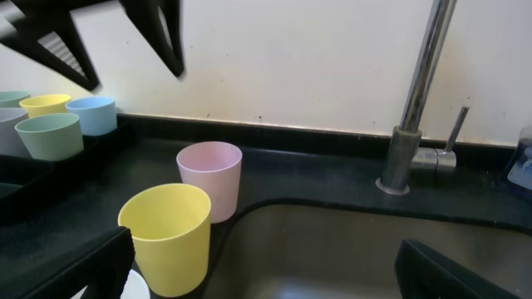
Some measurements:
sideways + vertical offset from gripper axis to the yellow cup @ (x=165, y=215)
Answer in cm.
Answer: Left by 10.1 cm, down by 10.6 cm.
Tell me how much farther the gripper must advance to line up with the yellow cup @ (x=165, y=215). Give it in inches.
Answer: 5.3 in.
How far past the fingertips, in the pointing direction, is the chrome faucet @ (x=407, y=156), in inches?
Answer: 10.1 in.
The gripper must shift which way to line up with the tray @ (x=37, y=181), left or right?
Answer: Left.
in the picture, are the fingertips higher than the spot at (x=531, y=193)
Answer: No.
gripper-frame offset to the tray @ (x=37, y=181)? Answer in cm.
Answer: Left by 29.1 cm, down by 11.8 cm, forward by 20.8 cm.
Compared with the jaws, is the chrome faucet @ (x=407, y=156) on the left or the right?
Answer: Right.
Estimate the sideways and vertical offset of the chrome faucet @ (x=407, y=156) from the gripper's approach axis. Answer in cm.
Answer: Right by 19.0 cm, down by 10.4 cm.
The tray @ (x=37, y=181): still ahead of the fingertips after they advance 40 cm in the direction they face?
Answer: No.
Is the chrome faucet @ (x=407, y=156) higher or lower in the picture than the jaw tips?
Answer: Higher.
